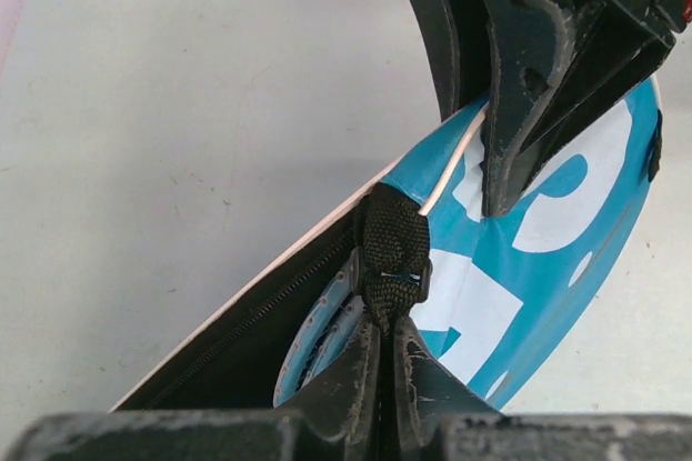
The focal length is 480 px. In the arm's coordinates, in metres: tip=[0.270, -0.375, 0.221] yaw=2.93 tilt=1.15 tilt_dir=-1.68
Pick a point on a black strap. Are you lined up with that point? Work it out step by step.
Black strap: at (392, 232)
Going straight down, the gripper lands at: (455, 365)
Offset right in the image ≈ 0.005 m, ignoring height (the point only appears left of the landing spot because of the viewpoint)
Offset up in the image ≈ 0.025 m
Image right, in the arm's axes = (cos(yaw), sin(yaw)) = (cos(2.93), sin(2.93)) = (-0.978, 0.210)
Image up, in the arm's axes = (-sin(yaw), cos(yaw)) = (-0.210, -0.978)
Move = offset right × image right + offset up × image up = 0.005 × (-0.978, 0.210) + 0.025 × (-0.210, -0.978) = (-0.010, -0.023) m
Goal = tip + move = (0.270, -0.375) + (-0.010, -0.023) = (0.260, -0.398) m
Length of the move = √((-0.010)² + (-0.023)²) = 0.025 m
Lined up (within 0.02 m)? 0.025 ≥ 0.02, so no
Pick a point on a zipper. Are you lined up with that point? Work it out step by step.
Zipper: at (343, 243)
Going straight down, the gripper lands at: (455, 365)
Offset right in the image ≈ -0.012 m
Offset up in the image ≈ 0.024 m
Image right, in the arm's axes = (cos(yaw), sin(yaw)) = (cos(2.93), sin(2.93)) = (-0.978, 0.210)
Image up, in the arm's axes = (-sin(yaw), cos(yaw)) = (-0.210, -0.978)
Move = offset right × image right + offset up × image up = -0.012 × (-0.978, 0.210) + 0.024 × (-0.210, -0.978) = (0.007, -0.026) m
Goal = tip + move = (0.270, -0.375) + (0.007, -0.026) = (0.277, -0.401) m
Length of the move = √(0.007² + (-0.026)²) = 0.027 m
Lined up (within 0.02 m)? 0.027 ≥ 0.02, so no
